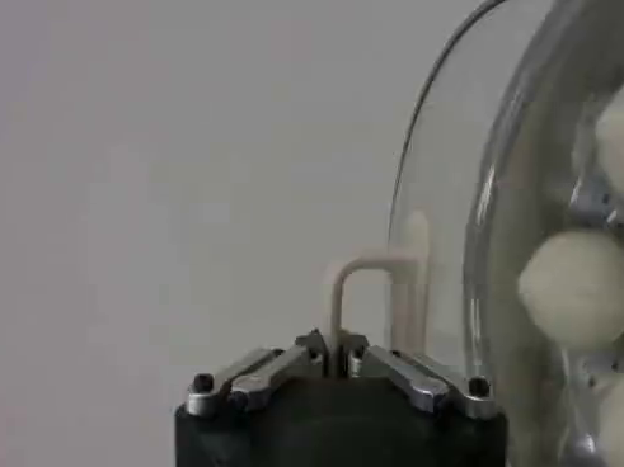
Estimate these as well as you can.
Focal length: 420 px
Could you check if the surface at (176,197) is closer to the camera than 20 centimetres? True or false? False
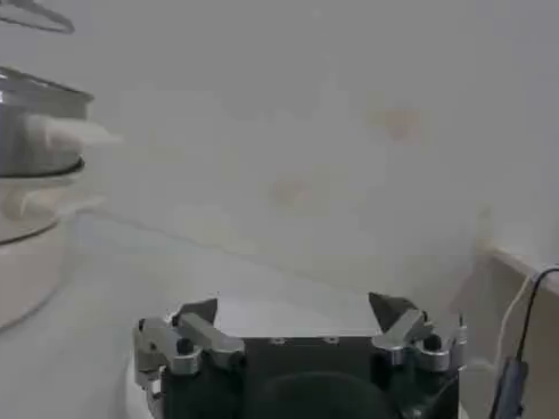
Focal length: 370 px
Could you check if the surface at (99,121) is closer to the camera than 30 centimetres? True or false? False
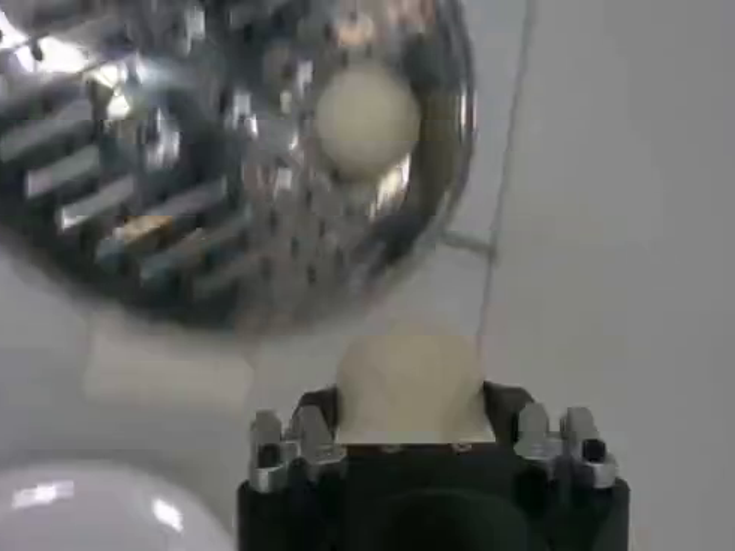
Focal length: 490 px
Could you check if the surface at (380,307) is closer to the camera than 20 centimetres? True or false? False
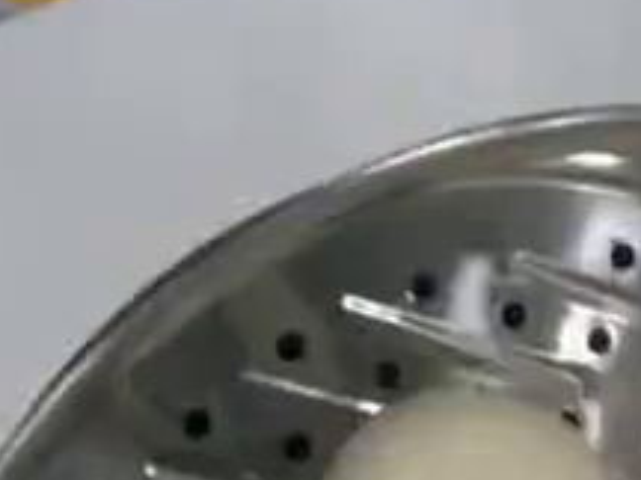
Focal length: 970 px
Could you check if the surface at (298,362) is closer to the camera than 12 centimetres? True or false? False
